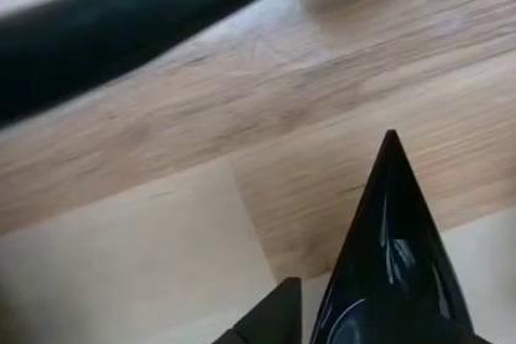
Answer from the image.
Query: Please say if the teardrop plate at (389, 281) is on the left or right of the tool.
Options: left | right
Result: right
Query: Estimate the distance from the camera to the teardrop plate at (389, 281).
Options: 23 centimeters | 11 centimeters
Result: 11 centimeters
